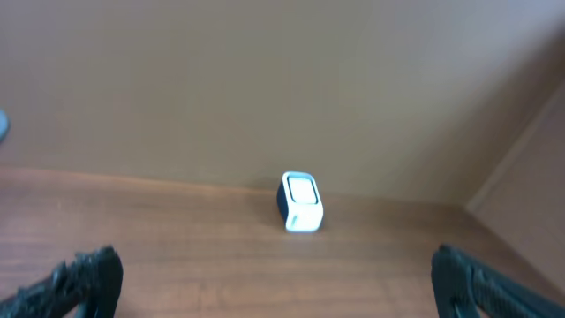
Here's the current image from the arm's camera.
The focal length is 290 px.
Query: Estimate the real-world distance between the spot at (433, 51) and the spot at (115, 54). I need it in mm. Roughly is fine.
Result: 690
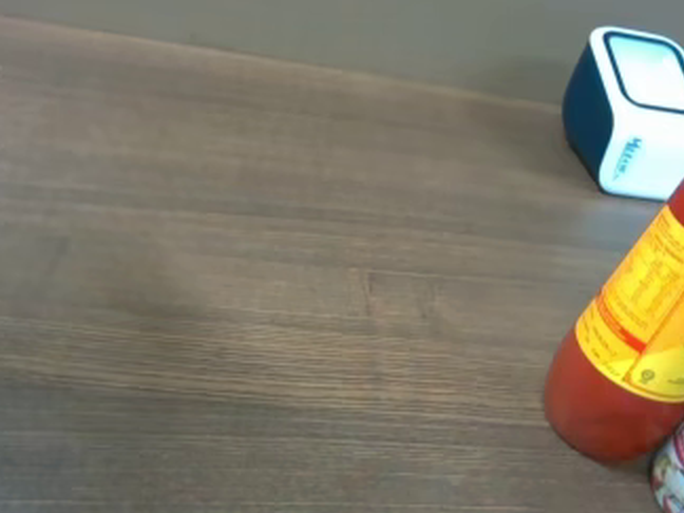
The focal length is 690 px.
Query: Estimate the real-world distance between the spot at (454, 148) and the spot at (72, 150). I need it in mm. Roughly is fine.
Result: 277
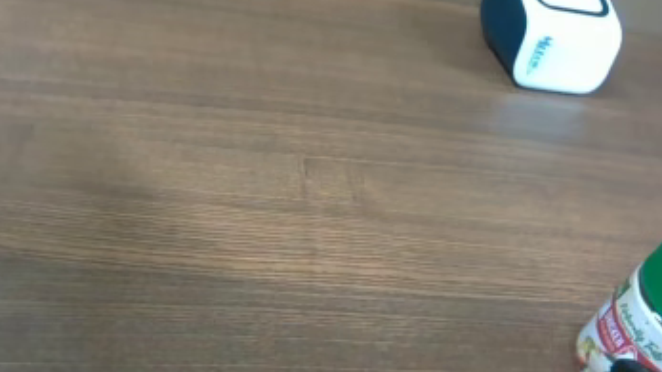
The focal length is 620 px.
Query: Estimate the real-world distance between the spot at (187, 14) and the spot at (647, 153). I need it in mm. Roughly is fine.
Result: 380
